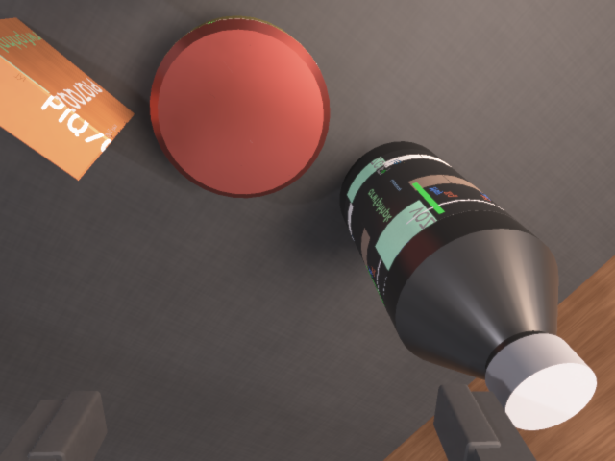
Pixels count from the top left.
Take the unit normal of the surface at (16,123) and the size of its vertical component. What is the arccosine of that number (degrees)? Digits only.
0
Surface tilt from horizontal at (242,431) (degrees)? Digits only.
0
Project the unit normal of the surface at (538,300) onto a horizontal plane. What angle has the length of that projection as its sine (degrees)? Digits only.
55
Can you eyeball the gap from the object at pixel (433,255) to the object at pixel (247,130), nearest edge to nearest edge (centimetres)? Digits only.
3.1
